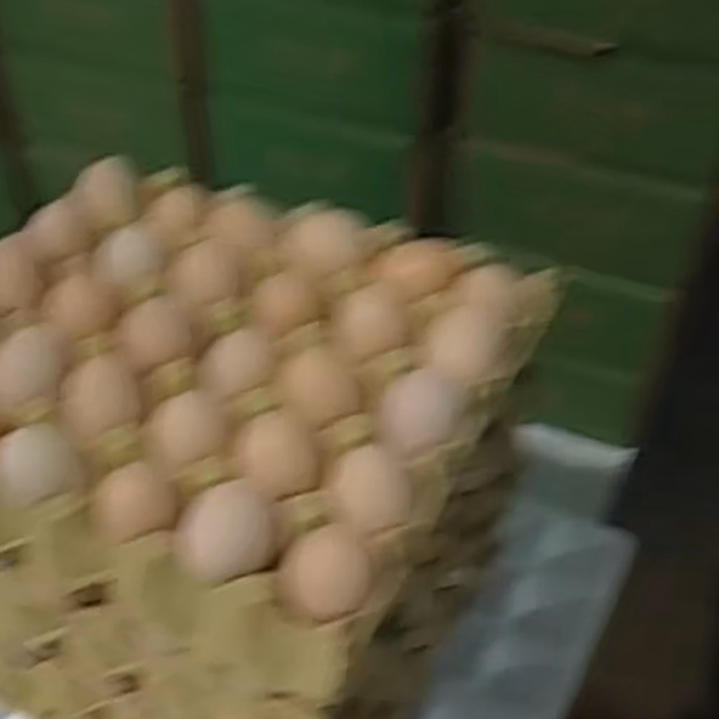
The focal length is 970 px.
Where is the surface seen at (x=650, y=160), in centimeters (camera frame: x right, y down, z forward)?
(20.3, -13.5, 72.5)

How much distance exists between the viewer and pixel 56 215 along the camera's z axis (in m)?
0.57

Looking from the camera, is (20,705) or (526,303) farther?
(20,705)

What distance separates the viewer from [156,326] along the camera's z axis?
511 mm

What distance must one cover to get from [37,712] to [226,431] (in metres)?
0.26

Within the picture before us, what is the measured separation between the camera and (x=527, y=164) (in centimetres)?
75.7

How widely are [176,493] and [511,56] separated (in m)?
0.43

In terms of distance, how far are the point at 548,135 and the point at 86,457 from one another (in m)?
0.44

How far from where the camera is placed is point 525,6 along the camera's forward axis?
689 millimetres

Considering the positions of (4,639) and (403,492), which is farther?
(4,639)

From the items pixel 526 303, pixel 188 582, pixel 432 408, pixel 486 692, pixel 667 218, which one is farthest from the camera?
pixel 667 218

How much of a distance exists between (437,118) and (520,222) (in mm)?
100

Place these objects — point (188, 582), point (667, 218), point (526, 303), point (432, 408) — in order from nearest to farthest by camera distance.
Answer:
point (188, 582) < point (432, 408) < point (526, 303) < point (667, 218)

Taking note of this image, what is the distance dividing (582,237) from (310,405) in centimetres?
38.0

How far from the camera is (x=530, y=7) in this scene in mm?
690

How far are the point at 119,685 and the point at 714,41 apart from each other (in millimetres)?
531

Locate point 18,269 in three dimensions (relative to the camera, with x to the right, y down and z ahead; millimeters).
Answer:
(-186, -47, 535)

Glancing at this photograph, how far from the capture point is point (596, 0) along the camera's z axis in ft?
2.21

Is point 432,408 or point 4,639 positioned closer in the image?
point 432,408

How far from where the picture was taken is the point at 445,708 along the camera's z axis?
25.32 inches

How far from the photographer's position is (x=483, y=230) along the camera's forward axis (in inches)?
31.01

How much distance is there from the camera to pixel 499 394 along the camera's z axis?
1.575 feet

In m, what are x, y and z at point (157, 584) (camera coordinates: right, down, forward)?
(-0.089, 0.099, 0.412)
